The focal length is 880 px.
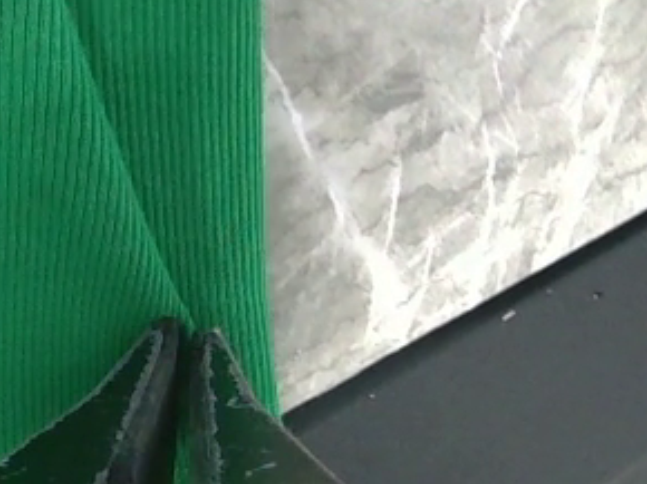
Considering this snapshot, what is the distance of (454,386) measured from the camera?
196 millimetres

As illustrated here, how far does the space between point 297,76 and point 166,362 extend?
0.055 metres

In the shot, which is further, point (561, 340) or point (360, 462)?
point (561, 340)

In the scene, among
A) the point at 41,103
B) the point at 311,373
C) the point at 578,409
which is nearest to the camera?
the point at 41,103

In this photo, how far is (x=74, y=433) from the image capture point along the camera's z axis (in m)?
0.093

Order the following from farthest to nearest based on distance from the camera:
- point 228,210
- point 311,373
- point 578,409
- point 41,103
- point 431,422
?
point 578,409, point 431,422, point 311,373, point 228,210, point 41,103

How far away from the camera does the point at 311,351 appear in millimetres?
172

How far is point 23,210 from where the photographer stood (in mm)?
128

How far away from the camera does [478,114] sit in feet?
0.570

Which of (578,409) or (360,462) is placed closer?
(360,462)

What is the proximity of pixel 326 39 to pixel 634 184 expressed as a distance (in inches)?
3.66

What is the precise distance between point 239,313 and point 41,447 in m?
0.067

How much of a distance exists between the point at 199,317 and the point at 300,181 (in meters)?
0.030

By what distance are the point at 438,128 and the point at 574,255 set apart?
0.056m

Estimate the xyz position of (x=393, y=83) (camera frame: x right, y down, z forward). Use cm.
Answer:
(1.2, -2.9, 16.0)

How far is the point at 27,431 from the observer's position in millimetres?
141

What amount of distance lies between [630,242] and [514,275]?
1.38 inches

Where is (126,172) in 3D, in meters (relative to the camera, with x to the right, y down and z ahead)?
(-0.031, -0.011, 0.135)

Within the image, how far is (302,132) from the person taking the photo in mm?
153

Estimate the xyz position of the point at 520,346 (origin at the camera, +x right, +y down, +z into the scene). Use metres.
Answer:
(0.044, 0.024, 0.204)

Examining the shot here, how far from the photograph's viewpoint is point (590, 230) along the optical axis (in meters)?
0.204

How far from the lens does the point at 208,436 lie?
0.317ft

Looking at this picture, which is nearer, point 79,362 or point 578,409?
point 79,362
